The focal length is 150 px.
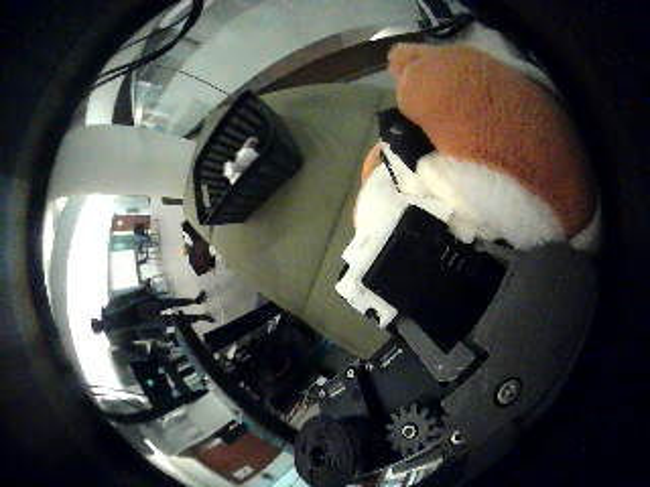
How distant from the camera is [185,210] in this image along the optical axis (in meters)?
0.818

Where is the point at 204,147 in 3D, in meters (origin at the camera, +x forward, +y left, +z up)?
(0.397, 0.413, 0.327)

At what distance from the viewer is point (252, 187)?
351 mm

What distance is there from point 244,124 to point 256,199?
321mm

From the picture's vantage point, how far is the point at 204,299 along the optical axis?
170.4cm

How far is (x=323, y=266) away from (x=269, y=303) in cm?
31.3

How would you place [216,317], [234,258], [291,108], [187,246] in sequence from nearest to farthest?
[291,108]
[234,258]
[187,246]
[216,317]

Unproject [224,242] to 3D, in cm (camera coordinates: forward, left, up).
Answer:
(58.4, 41.4, -1.3)

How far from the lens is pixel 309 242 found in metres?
0.399

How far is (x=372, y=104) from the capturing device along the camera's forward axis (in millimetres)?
298

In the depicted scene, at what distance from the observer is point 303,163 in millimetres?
385

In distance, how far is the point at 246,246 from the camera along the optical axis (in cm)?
51.2

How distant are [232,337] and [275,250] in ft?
0.981

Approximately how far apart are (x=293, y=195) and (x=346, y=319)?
0.363 meters

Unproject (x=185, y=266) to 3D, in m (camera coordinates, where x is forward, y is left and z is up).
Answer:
(1.991, 2.268, -0.459)

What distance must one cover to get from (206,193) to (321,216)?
675mm

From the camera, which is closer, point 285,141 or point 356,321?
point 285,141

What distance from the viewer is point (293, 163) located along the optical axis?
34.7 cm

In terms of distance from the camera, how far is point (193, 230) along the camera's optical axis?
3.596ft

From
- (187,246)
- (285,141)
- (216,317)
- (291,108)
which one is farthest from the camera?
(216,317)

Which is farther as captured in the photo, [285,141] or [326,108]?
[326,108]

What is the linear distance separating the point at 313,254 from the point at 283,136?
11.61 inches

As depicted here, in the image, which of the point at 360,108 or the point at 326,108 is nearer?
the point at 360,108
